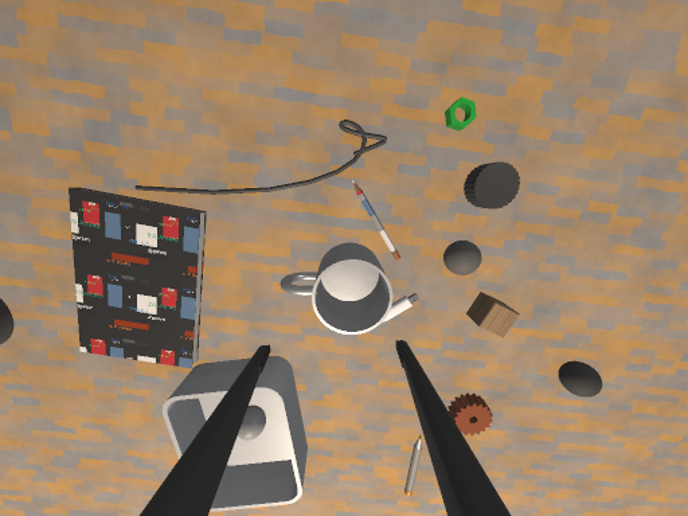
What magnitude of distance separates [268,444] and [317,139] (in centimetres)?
42.5

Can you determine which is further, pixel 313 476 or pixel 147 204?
pixel 313 476

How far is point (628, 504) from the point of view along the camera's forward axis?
43.2 cm

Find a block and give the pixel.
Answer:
(492, 315)

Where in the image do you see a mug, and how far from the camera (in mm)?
(346,289), 324 mm

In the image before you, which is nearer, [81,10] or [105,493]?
[81,10]

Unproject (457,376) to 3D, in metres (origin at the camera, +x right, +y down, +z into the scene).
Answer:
(0.158, 0.165, 0.363)

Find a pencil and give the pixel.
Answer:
(376, 222)

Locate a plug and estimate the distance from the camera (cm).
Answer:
[401,305], 32.2 cm

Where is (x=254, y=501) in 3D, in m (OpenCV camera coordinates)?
(-0.118, 0.322, 0.345)

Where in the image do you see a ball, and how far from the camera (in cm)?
(462, 257), 28.0 cm

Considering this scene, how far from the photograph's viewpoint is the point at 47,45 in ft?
0.846

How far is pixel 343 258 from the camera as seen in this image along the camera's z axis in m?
0.246

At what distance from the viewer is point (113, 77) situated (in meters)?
0.266

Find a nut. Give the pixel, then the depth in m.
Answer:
(468, 113), 0.272 m

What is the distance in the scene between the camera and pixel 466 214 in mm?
306

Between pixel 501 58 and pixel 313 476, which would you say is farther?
pixel 313 476

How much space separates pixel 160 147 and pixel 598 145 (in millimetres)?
479

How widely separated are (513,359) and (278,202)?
0.372 metres

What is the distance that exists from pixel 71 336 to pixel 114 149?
9.85 inches

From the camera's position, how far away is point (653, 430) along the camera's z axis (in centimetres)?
39.2

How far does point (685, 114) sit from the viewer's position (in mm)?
281

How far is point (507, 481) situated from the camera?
41.5 cm
